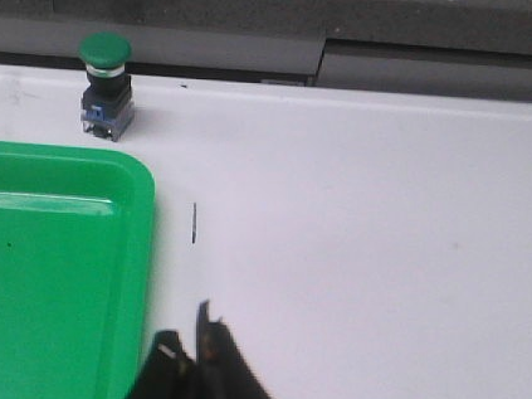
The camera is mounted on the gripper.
width of the green button? Use mm.
~35 millimetres
The green button — depth? Use mm.
~440 millimetres
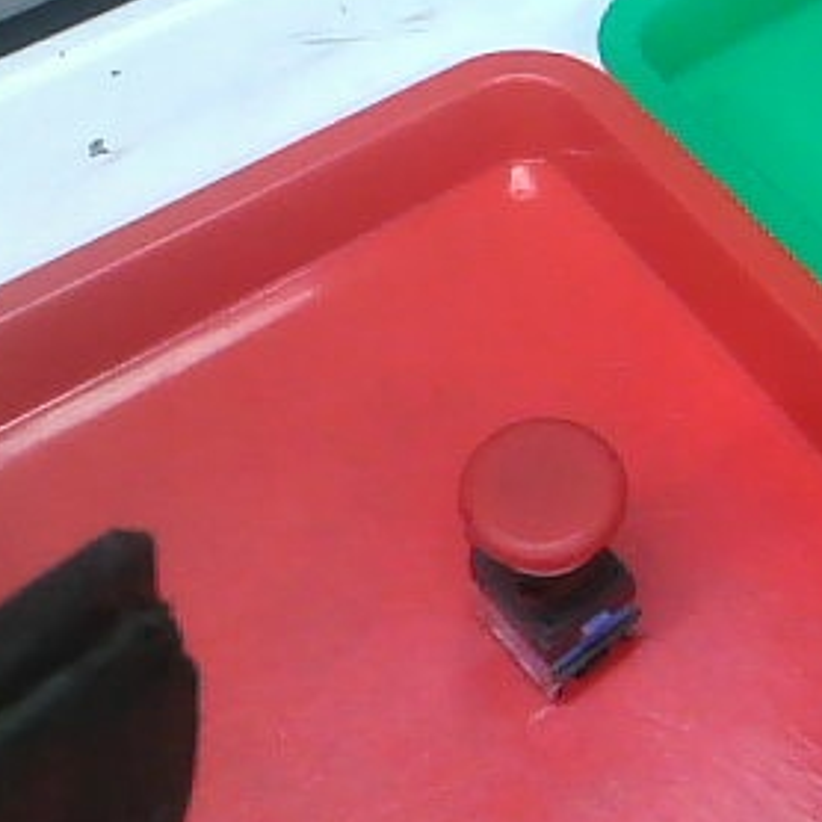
width of the dark red cap? Use mm.
~36 millimetres
The dark red cap — depth? Use mm.
~318 millimetres
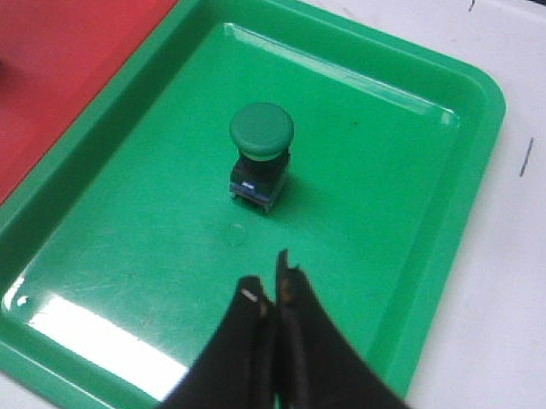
The green tray — depth? Use mm.
~348 millimetres
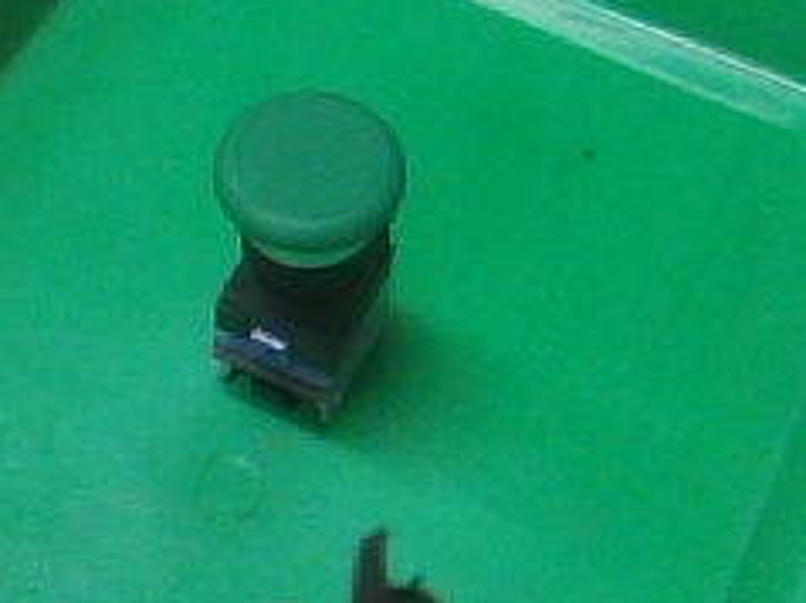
The green button — depth? Use mm.
~325 millimetres
